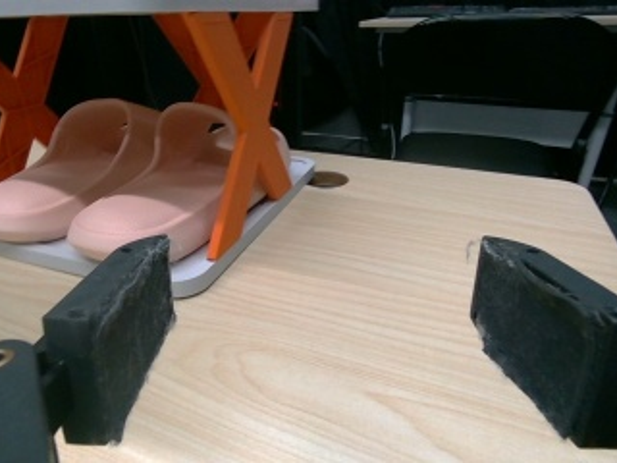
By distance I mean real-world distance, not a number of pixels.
Calculate the distance from the point at (x=419, y=116) to the point at (x=315, y=265).
Answer: 174.0 centimetres
Quick one: depth of the point at (x=419, y=116)?
Answer: 188.3 centimetres
Could you work out the distance between the point at (x=550, y=91) and the point at (x=203, y=205)?
Answer: 88.4 centimetres
What is the distance between the camera and the point at (x=295, y=230)?
Answer: 34.5 centimetres
